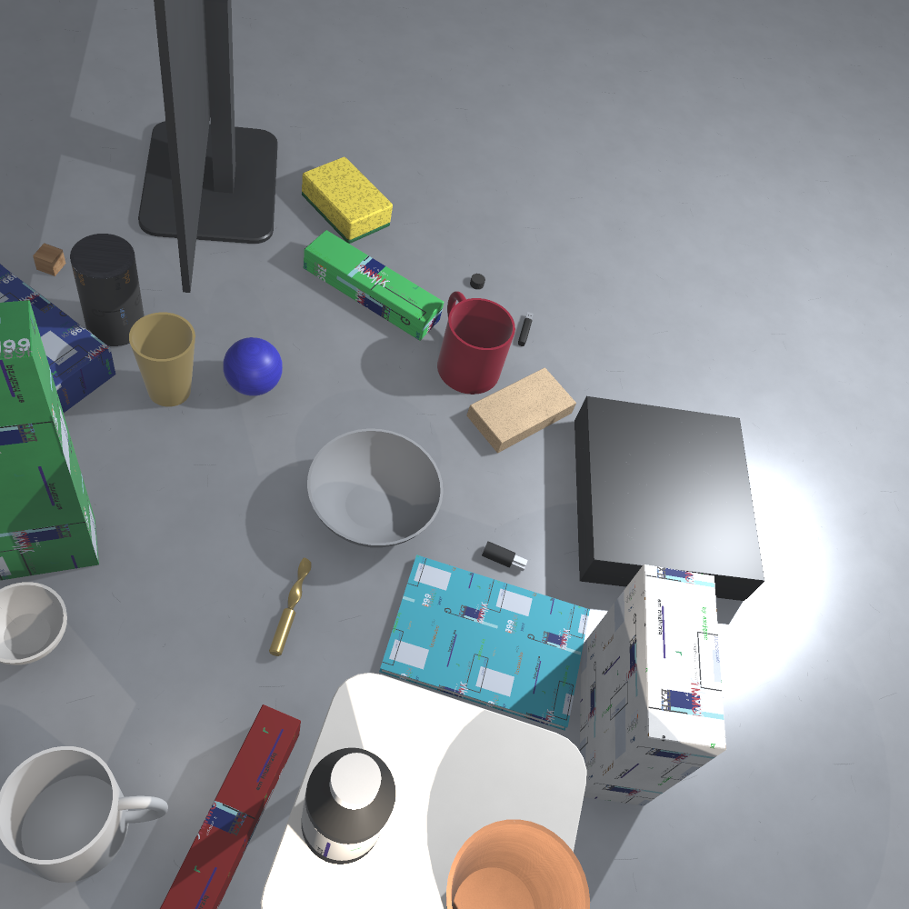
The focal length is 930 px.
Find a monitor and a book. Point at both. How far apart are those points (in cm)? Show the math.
Monitor: at (188, 116), depth ≈ 92.5 cm
Book: at (487, 643), depth ≈ 95.7 cm
Gap across the image ≈ 60.6 cm
Depth gap = 95.7 - 92.5 = 3.2 cm
Straight-line distance = √(gap across the image² + depth gap²) = √(60.6² + 3.2²) = 60.7 cm
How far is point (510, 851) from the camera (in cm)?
63.0
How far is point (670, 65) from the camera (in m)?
1.61
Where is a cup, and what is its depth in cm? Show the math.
Pixel: (164, 344)
Edges: (154, 312), (183, 401)
Apparent size = √((183 - 154)² + (401 - 312)²) = 94 px
Actual size ≈ 10.4 cm
Depth = focal length · actual size / apparent size = 930 · 10.4 / 94 = 102.9 cm
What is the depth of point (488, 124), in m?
1.43
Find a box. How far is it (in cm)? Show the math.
Pixel: (664, 495)
Edges: (576, 488), (752, 509)
Apparent size = √((752 - 576)² + (509 - 488)²) = 177 px
Actual size ≈ 19.9 cm
Depth = focal length · actual size / apparent size = 930 · 19.9 / 177 = 104.6 cm
